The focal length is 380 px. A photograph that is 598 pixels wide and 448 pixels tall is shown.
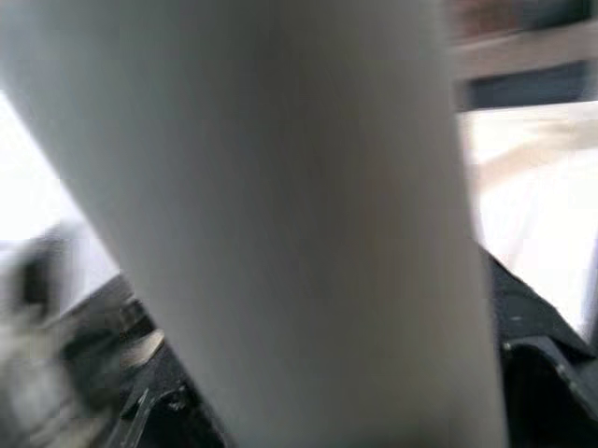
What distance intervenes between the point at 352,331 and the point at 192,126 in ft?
0.116

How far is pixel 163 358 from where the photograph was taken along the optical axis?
0.067 meters

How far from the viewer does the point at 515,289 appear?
0.069 meters

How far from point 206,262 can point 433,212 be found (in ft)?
0.102

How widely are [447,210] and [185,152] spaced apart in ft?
0.117

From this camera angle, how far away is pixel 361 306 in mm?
53

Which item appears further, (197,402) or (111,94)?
(197,402)

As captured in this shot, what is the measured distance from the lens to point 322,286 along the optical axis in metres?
0.051

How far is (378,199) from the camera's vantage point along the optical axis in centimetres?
4.7

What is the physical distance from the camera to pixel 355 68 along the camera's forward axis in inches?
1.66

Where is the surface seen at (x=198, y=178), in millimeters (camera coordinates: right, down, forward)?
(-12, -5, 44)

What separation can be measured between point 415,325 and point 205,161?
0.125ft

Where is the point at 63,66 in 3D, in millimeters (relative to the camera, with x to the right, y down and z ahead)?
(-25, -16, 41)

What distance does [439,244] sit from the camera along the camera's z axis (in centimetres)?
5.4

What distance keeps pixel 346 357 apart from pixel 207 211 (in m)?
0.030

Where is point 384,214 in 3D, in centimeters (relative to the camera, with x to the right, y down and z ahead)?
(1.1, -0.1, 4.8)

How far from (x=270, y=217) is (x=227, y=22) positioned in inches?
0.84

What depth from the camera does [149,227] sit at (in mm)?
48

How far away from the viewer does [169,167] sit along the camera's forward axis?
4.3 centimetres

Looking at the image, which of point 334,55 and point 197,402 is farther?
point 197,402
